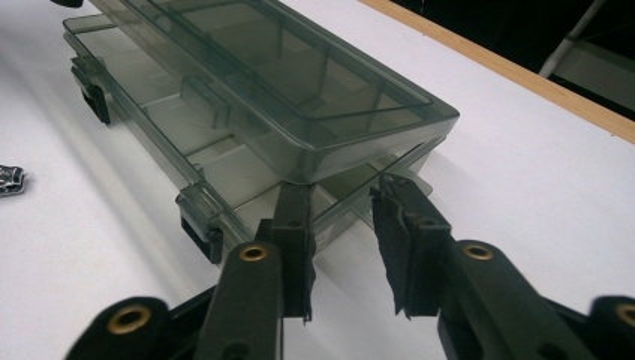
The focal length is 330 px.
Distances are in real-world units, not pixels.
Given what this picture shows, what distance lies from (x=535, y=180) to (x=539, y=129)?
6.9 cm

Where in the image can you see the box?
(262,98)

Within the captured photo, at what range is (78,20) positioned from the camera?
7.63 inches

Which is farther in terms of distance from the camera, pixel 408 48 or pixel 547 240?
pixel 408 48

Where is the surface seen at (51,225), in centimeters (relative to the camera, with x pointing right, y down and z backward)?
(-12.3, 2.1, -15.0)

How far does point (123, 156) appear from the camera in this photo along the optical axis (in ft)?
0.60

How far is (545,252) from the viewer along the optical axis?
18.5cm

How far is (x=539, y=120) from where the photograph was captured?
0.916 feet

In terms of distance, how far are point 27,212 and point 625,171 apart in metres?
0.39

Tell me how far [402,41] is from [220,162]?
274mm

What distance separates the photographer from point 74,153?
0.18m

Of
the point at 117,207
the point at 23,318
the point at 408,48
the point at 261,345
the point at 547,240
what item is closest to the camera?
the point at 261,345

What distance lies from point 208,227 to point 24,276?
3.18 inches

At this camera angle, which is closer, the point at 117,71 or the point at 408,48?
the point at 117,71

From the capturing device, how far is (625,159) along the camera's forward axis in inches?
10.22

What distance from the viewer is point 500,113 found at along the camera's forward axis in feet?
0.91

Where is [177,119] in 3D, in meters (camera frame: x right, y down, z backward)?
(-0.072, -0.031, -0.169)

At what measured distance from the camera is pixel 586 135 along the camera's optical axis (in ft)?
0.90
